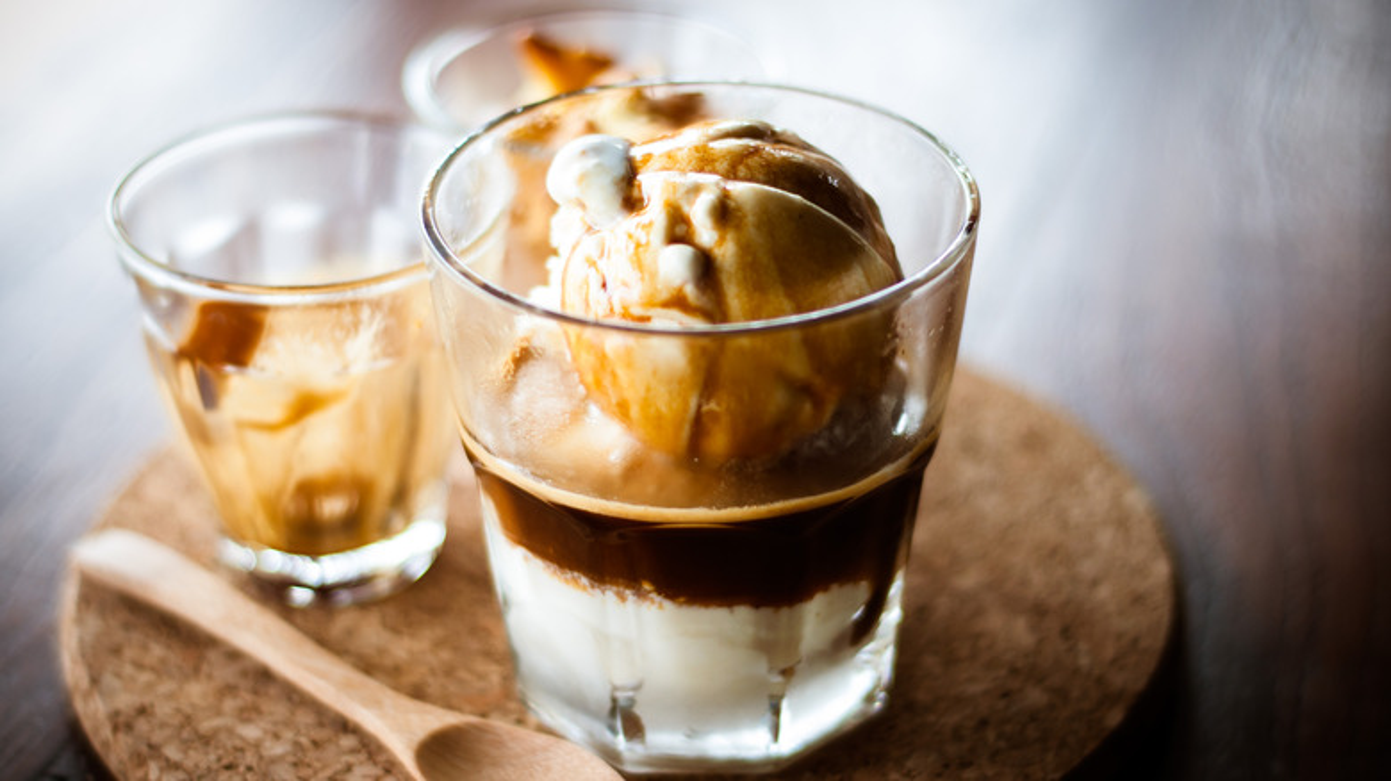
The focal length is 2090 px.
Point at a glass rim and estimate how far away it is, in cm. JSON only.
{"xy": [758, 325], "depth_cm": 27.7}
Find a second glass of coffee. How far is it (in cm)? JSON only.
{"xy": [300, 341], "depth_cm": 35.5}
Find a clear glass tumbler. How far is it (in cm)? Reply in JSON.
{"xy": [717, 523], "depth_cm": 29.6}
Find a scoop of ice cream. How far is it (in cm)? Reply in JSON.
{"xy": [719, 271], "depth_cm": 28.9}
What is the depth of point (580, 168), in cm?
29.6
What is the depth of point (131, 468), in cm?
41.0
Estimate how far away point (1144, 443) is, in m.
0.42
